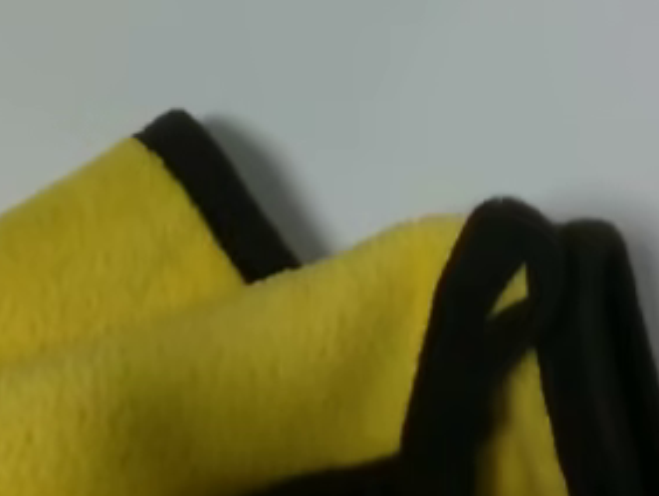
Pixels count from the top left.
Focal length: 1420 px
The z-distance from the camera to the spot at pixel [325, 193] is 25 centimetres.
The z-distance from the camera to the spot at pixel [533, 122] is 25 centimetres.
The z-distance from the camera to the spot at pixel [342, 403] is 22 centimetres.
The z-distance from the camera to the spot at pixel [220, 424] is 21 centimetres.
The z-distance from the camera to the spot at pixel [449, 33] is 26 centimetres.
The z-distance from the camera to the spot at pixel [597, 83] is 26 centimetres.
